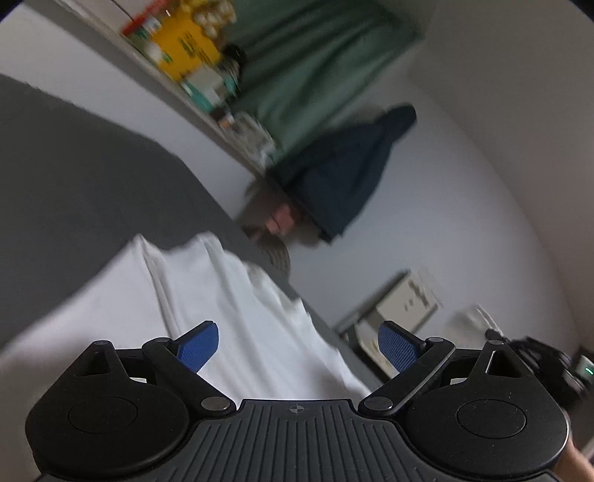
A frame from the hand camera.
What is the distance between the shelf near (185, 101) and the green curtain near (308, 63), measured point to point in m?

roughly 1.01m

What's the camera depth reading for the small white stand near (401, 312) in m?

roughly 1.83m

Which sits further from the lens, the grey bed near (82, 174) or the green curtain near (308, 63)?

the green curtain

